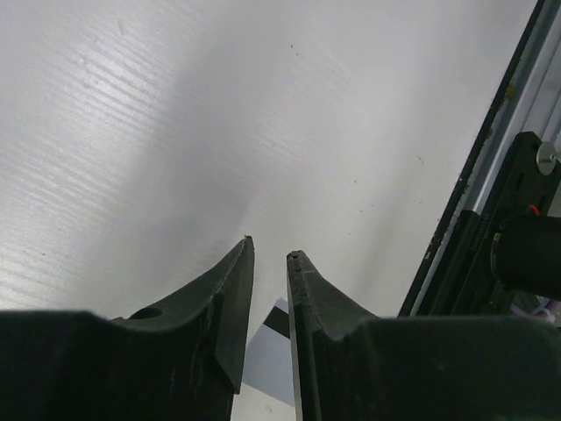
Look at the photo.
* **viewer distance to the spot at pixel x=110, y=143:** 16 cm
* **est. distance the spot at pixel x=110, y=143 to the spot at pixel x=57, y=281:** 7 cm
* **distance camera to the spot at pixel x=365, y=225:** 23 cm
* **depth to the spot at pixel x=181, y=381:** 6 cm
